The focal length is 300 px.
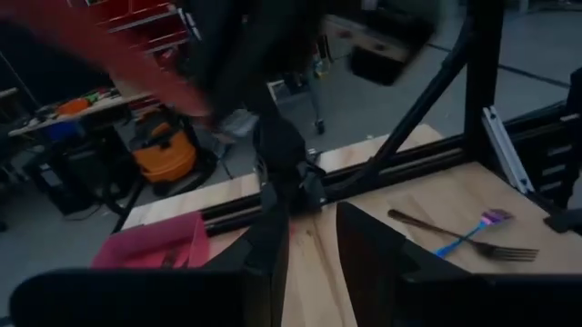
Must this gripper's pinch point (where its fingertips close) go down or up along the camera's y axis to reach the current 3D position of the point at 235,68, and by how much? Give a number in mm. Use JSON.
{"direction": "up", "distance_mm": 66}

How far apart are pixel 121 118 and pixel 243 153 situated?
152.8cm

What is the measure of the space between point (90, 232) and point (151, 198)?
488 millimetres

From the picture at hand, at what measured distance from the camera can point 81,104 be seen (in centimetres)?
241.1

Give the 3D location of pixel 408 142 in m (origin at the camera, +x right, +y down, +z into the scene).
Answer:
(0.254, -0.053, 0.646)

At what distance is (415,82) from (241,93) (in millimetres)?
3209

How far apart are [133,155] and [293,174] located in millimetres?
2251

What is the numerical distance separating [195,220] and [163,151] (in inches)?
78.11

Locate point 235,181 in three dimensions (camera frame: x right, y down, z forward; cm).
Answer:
(-13.7, 3.6, 70.6)

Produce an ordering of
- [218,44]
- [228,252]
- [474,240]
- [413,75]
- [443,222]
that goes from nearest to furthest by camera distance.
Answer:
[228,252]
[218,44]
[474,240]
[443,222]
[413,75]

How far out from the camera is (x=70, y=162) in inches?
92.46

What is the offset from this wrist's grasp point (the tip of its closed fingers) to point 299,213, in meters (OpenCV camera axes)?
(0.002, 0.071, 0.443)

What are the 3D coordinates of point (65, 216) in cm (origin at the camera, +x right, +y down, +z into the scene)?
(-195.4, 43.5, 250.6)

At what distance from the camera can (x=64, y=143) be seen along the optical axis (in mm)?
2587

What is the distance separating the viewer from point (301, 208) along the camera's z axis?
0.55 m

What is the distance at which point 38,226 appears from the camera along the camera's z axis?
2.48 metres

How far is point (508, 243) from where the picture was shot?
1.305 ft

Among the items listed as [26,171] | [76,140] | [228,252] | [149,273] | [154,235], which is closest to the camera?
[149,273]

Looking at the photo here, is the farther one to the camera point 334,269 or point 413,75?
point 413,75

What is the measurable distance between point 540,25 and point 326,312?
15.204 feet

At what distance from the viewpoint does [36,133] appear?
2.62m

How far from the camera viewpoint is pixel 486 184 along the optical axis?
0.50m

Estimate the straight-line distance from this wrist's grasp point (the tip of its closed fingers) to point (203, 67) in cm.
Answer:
8.9

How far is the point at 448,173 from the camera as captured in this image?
1.778ft

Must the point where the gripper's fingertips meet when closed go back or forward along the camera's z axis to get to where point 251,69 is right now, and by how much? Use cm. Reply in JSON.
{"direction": "forward", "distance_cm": 3.5}

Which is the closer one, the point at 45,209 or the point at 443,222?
the point at 443,222

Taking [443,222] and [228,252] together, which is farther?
[443,222]
